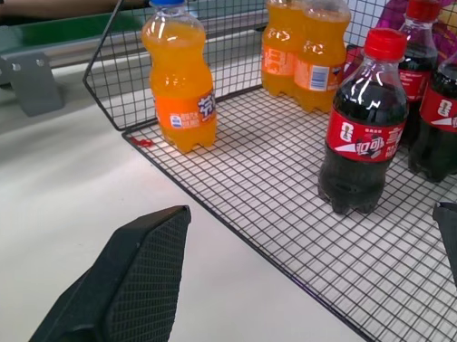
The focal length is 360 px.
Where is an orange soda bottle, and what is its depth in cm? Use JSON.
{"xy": [173, 36], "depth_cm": 31.6}
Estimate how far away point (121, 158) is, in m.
0.374
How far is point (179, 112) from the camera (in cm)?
35.4
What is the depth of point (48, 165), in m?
0.357
